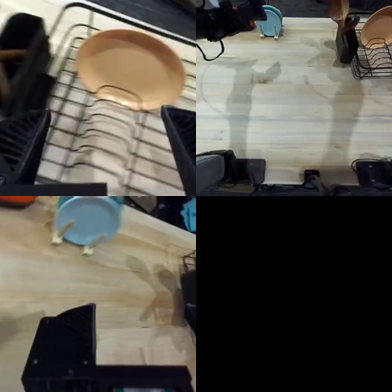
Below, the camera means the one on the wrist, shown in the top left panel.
- point (137, 3) / the plate near (130, 68) distance: 140 centimeters
- depth of the plate near (130, 68): 41 centimeters
- point (143, 182) ↔ point (178, 28) distance: 142 centimeters
